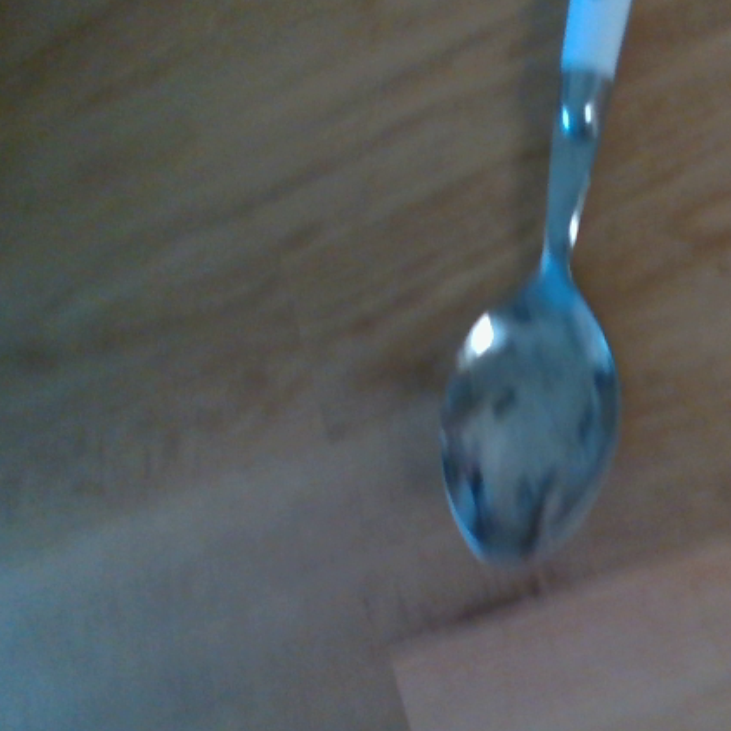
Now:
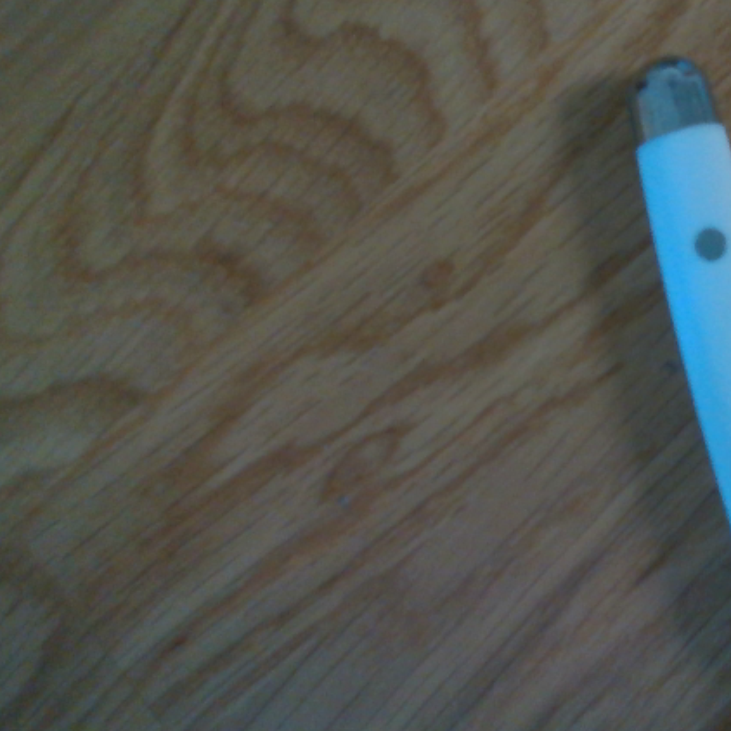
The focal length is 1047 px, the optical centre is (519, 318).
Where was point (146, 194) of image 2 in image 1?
out of view
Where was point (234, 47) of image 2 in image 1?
out of view
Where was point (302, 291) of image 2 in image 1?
out of view
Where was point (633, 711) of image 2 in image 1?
[467, 134]
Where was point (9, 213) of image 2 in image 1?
out of view
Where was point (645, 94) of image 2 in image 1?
out of view
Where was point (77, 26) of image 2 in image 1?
out of view
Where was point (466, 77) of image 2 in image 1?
out of view
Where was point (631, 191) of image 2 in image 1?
out of view
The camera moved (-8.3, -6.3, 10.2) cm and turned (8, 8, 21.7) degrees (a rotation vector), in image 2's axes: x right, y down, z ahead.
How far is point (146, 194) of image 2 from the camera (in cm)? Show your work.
In image 1: out of view, so can't triangulate
Depth by eye ≈ 20.6 cm
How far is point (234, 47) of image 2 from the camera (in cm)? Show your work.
In image 1: out of view, so can't triangulate
Depth by eye ≈ 20.9 cm
